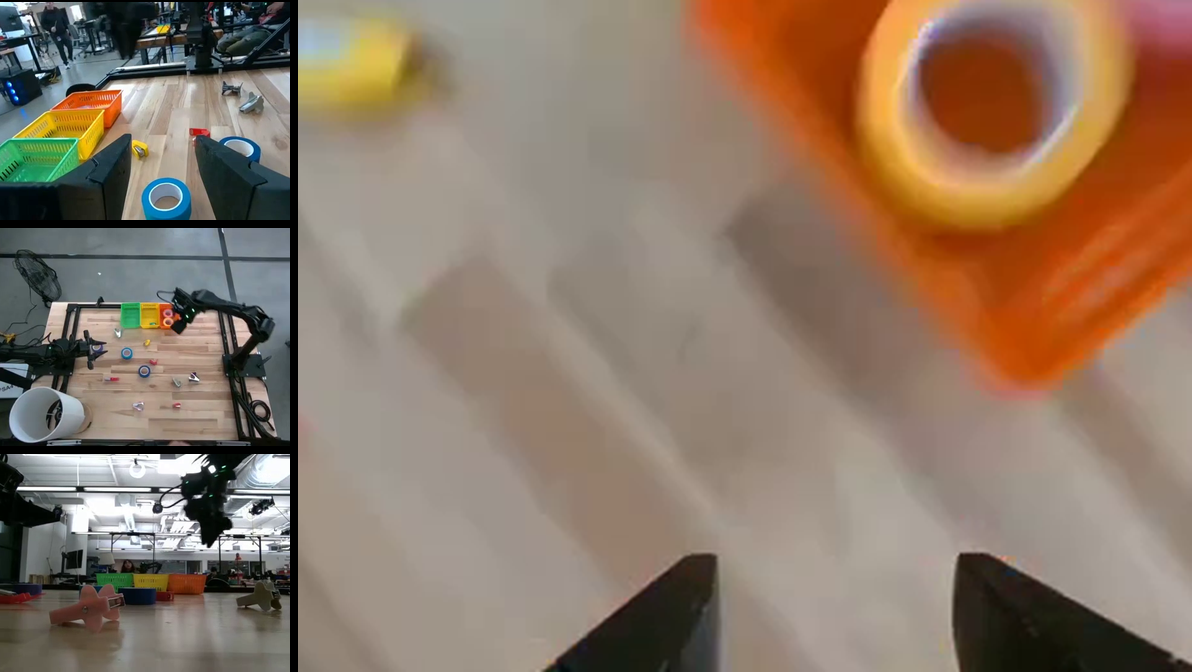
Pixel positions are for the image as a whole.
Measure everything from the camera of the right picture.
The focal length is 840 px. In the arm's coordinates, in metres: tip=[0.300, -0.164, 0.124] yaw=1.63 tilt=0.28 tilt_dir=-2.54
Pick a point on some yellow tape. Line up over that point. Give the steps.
Yellow tape: pixel (997, 86)
Spot straight below the gripper: (877, 451)
Gap right in the picture ≈ 0.030 m
Gap up in the picture ≈ 0.097 m
Picture right, in the arm's axes = (cos(yaw), sin(yaw)) = (cos(1.63), sin(1.63)) = (-0.059, 0.998)
Picture up, in the arm's axes = (-sin(yaw), cos(yaw)) = (-0.998, -0.059)
Move = gap right × picture right + gap up × picture up = 0.030 × (-0.059, 0.998) + 0.097 × (-0.998, -0.059) = (-0.099, 0.024) m
Goal = tip + move = (0.300, -0.164) + (-0.099, 0.024) = (0.201, -0.140) m
Length of the move = √((-0.099)² + 0.024²) = 0.102 m
Lined up before the move (within 0.02 m)? 0.102 ≥ 0.02, so no
